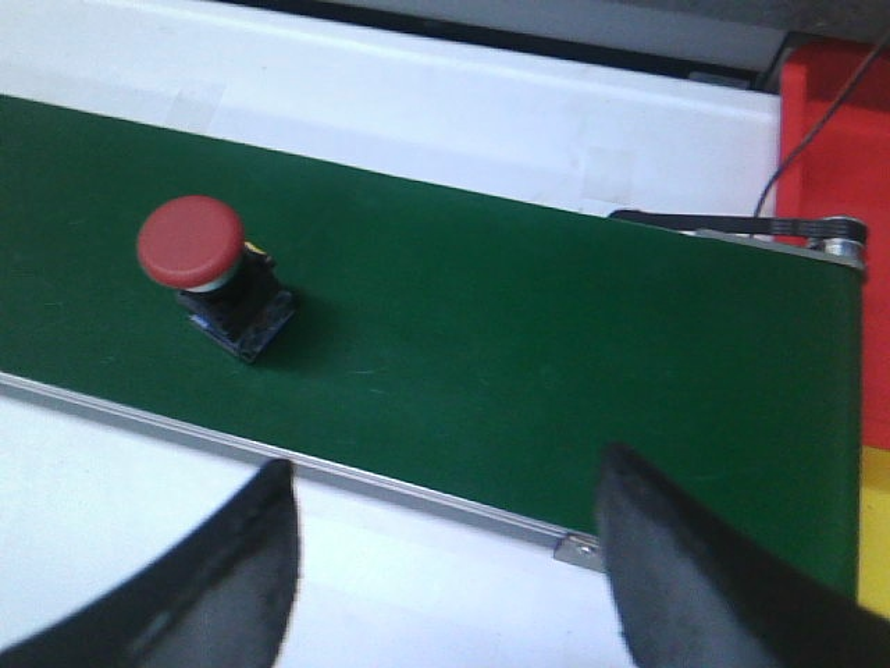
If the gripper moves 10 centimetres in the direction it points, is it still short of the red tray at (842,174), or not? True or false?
True
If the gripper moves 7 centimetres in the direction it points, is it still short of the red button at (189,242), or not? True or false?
True
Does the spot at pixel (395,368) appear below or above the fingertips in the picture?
Above
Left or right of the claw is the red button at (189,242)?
Left
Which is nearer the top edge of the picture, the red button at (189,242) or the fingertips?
The red button at (189,242)
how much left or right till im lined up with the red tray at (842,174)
Right 23.7 centimetres
